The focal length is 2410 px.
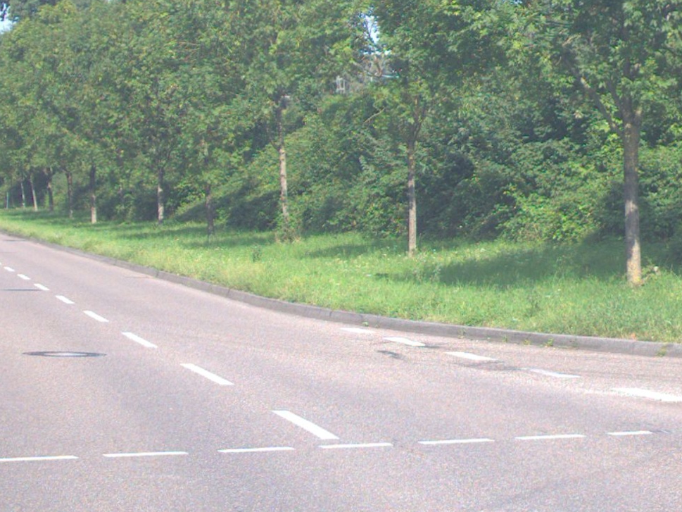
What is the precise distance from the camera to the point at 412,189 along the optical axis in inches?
2323

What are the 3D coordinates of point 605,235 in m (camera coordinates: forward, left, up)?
(44.37, -4.88, 0.38)

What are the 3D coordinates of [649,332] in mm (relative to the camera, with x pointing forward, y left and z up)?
(27280, -3501, -857)

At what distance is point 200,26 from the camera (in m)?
61.9

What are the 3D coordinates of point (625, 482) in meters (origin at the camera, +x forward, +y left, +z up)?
(13.68, -1.62, -1.28)

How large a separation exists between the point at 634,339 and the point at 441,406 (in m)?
8.92

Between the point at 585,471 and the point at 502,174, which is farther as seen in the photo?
the point at 502,174

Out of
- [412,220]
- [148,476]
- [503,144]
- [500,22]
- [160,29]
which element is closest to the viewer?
[148,476]

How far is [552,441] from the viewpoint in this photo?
15853 mm

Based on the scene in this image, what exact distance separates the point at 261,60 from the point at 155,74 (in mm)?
14075

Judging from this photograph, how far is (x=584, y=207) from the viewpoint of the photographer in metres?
45.3

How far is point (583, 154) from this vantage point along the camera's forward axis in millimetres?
49815

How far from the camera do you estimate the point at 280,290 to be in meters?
39.7

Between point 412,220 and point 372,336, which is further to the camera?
point 412,220

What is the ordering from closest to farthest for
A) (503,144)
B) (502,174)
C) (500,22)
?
1. (500,22)
2. (502,174)
3. (503,144)

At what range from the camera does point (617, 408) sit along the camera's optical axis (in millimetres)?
18535

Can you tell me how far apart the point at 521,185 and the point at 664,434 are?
3633cm

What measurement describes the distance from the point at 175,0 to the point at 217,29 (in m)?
11.5

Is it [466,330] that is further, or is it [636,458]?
[466,330]

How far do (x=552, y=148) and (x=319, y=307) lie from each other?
15.1m

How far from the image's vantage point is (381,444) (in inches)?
609

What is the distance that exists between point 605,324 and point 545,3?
6894 millimetres

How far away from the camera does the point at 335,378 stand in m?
21.5
